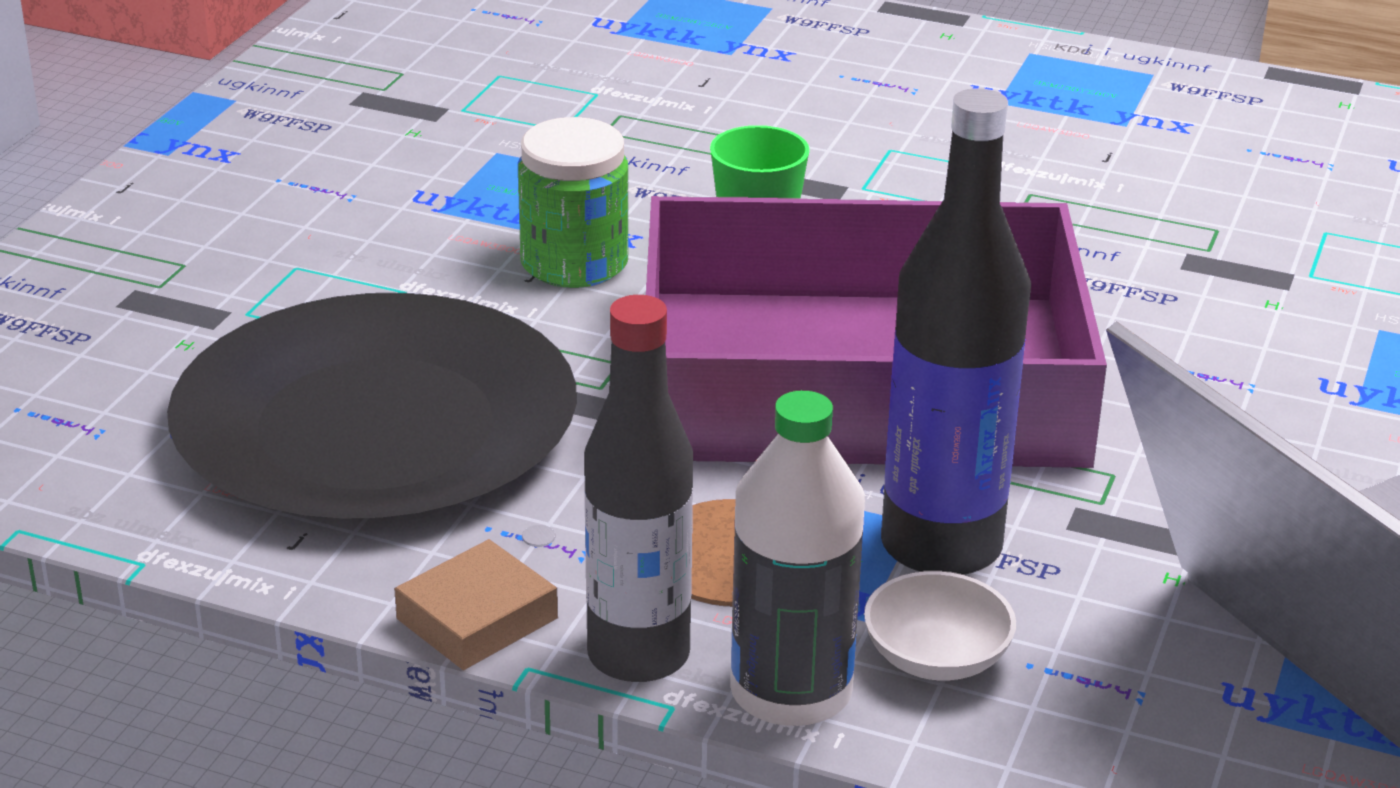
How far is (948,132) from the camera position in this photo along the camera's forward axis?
75.79 inches

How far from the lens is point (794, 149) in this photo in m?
1.734

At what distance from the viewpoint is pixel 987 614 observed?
4.539ft

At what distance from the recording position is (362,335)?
1.636 metres

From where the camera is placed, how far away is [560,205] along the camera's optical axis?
5.477 feet

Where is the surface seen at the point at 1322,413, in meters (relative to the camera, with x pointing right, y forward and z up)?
(0.418, 1.590, -0.013)

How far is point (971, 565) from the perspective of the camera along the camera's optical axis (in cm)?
143.6

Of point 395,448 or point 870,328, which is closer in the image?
point 395,448

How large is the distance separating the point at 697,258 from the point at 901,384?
1.102ft

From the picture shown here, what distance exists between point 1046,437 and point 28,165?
85.29 inches

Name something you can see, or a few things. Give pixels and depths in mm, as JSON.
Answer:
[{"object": "coin", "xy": [538, 535], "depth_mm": 1462}, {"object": "box", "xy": [476, 604], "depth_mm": 1369}]

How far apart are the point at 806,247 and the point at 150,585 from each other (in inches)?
20.82

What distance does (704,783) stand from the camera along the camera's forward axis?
2290mm

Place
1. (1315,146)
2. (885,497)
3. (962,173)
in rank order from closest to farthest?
(962,173)
(885,497)
(1315,146)

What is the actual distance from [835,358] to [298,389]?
369 millimetres

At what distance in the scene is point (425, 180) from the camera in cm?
184.5

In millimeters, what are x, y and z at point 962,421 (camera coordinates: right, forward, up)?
(152, 1374, -16)

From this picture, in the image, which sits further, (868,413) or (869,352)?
(869,352)
